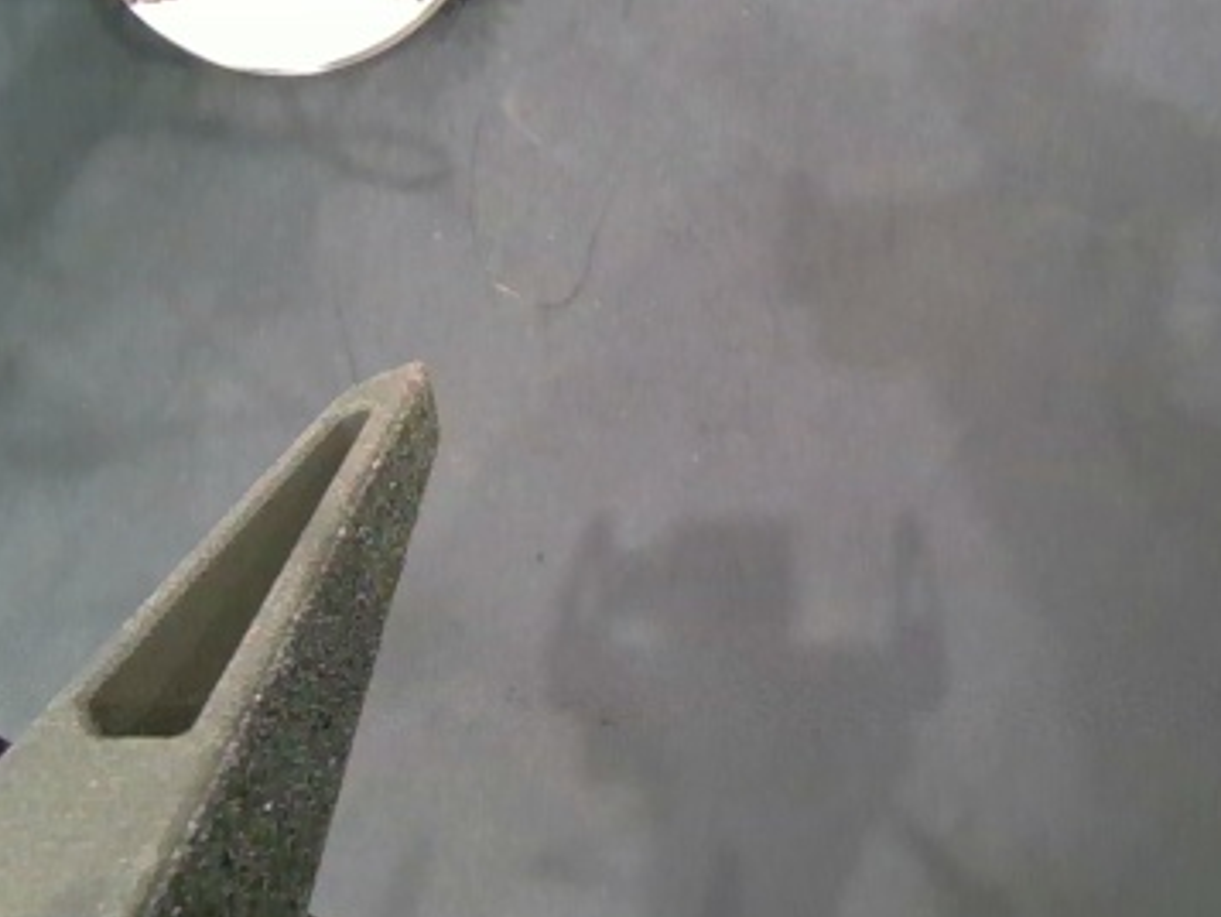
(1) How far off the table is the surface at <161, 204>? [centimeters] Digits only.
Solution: 0.0
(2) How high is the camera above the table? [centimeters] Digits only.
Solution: 37.9
